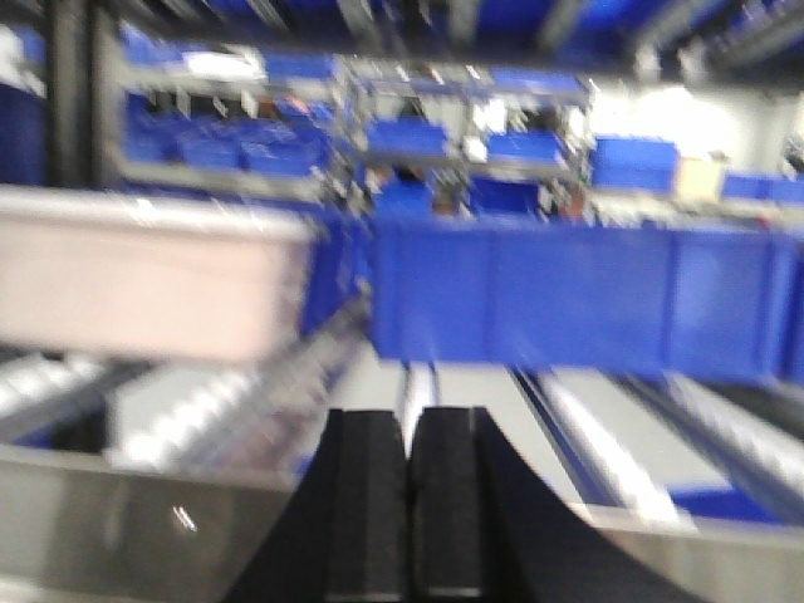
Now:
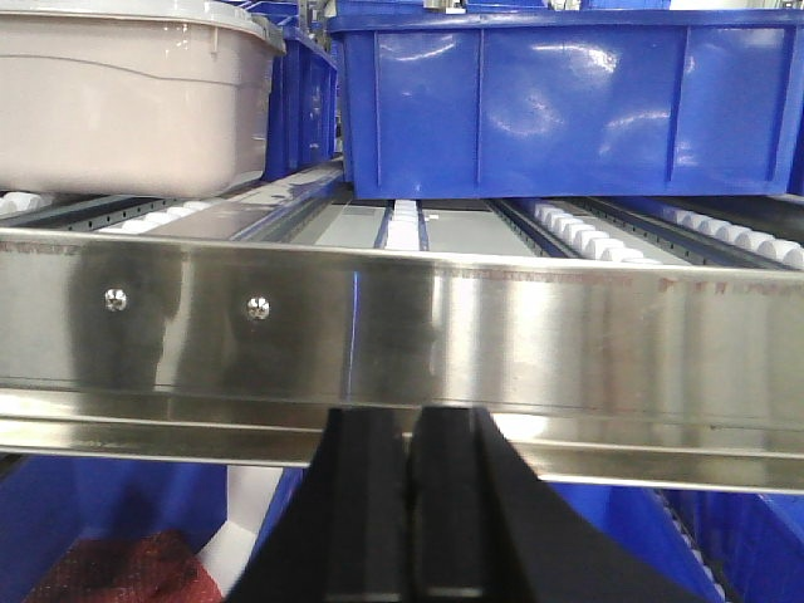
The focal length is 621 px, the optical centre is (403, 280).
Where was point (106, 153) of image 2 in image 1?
[166, 337]
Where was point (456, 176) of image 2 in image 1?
[470, 351]
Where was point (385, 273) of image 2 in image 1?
hidden
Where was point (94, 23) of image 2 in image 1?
[170, 235]
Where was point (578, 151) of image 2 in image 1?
[581, 335]
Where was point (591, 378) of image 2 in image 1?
out of view
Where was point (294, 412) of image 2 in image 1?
out of view
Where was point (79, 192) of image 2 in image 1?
[137, 365]
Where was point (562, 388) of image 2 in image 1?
out of view
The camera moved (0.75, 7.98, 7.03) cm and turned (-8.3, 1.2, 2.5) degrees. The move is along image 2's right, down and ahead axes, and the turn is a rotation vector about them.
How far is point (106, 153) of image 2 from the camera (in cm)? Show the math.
Same point in image 1: (166, 337)
Lens distortion: small
With the camera's turn undone = (166, 337) rotated by (8.3, -1.2, -2.5) degrees = (153, 258)
Parallax in y = 258 - 153 = 105 px
Pixels from centre = 258 - 280 = -22 px
Depth = (focal length × move down - pixels from centre × move ahead) / parallax = (621 × 7.98 - (-22) × 7.03) / 105 = (4955.58 - (-154.66)) / 105 = 5110.24 / 105 = 48.7 cm
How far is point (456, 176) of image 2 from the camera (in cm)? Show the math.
Same point in image 1: (470, 351)
Lens distortion: small
With the camera's turn undone = (470, 351) rotated by (8.3, -1.2, -2.5) degrees = (458, 258)
Parallax in y = 258 - 176 = 82 px
Pixels from centre = 258 - 280 = -22 px
Depth = (focal length × move down - pixels from centre × move ahead) / parallax = (621 × 7.98 - (-22) × 7.03) / 82 = (4955.58 - (-154.66)) / 82 = 5110.24 / 82 = 62.3 cm
